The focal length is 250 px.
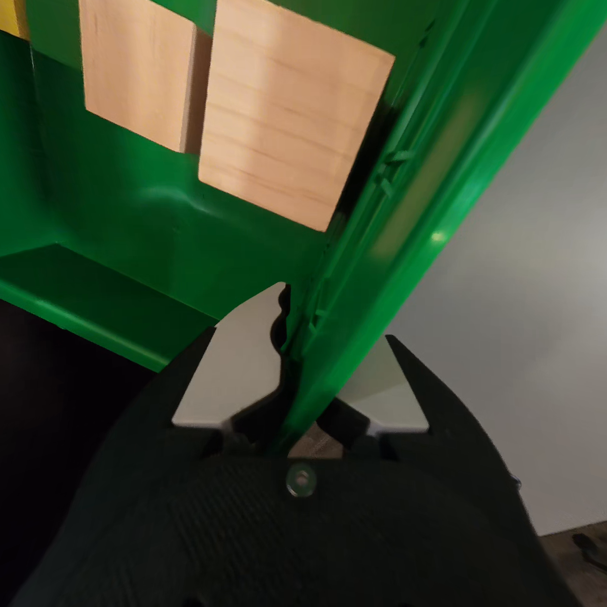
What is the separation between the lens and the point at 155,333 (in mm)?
168

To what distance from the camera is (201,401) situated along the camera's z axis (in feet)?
0.229

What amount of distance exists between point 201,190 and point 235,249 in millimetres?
39

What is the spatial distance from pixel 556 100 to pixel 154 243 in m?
0.227

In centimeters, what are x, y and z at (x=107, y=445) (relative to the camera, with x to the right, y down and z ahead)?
(-4.5, 3.3, 5.9)

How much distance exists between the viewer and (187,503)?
0.047m

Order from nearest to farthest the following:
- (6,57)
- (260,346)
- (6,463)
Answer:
(260,346)
(6,57)
(6,463)

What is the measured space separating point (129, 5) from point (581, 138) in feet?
0.615

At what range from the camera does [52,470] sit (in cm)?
25.4

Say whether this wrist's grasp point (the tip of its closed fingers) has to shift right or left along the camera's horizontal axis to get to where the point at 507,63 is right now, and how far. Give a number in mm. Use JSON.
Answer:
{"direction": "right", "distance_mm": 33}

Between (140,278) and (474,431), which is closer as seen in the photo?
(474,431)

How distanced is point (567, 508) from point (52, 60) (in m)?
0.478

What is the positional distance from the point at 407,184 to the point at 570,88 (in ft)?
0.394

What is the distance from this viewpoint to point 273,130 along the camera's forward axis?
3.31 inches

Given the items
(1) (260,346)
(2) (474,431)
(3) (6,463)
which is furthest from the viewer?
(3) (6,463)

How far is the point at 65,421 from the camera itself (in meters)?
0.288

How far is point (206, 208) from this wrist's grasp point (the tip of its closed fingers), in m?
0.078

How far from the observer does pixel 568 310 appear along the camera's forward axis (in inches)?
5.86

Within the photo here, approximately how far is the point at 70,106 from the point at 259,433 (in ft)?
0.663

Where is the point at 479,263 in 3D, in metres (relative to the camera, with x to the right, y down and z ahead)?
(0.105, -0.024, 0.152)

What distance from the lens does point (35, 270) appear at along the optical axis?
164 millimetres

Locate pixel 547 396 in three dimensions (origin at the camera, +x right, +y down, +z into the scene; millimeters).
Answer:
(170, 65, 177)

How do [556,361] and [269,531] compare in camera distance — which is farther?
[556,361]

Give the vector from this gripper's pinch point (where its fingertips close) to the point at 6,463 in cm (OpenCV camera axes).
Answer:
(-27.8, 15.7, 9.2)

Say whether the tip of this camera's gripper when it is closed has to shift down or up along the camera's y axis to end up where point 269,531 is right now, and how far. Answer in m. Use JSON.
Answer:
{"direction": "down", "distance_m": 0.046}

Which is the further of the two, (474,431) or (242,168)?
(242,168)

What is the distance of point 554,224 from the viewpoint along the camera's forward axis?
0.132m
